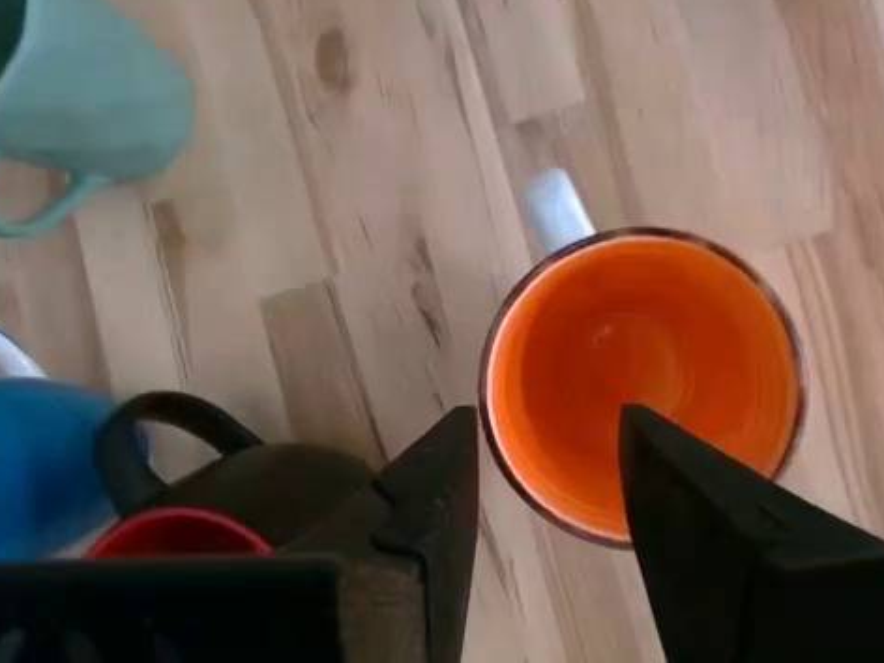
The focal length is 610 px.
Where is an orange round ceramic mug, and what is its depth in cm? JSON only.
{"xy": [647, 379], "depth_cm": 26.1}
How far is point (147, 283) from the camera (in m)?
0.305
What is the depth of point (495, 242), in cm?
27.7
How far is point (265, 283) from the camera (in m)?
0.294
